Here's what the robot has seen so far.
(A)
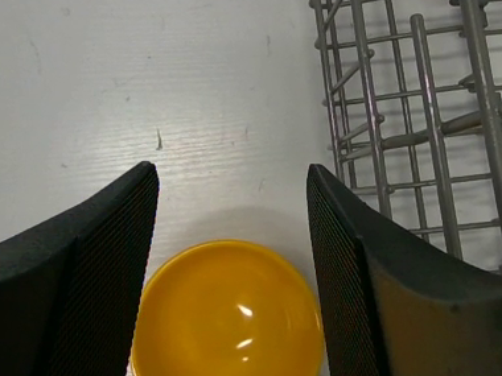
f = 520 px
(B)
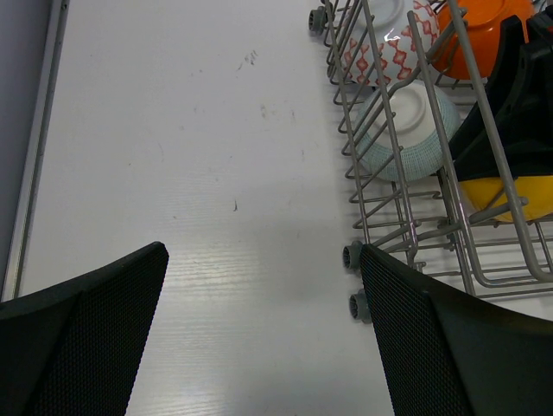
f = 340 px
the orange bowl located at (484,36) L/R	right
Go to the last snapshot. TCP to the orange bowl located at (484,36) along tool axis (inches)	12
